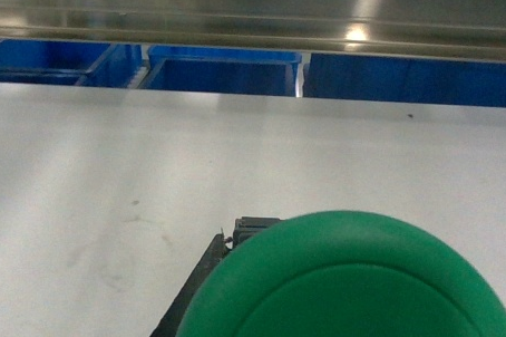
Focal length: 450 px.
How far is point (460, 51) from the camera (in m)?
0.424
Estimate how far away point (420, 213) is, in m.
0.387
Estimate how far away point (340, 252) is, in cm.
6.7
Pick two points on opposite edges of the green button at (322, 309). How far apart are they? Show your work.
Physical size: about 5.0 cm
Edges: (186, 309), (505, 309)
Size in the image = 505 - 186 = 319 px
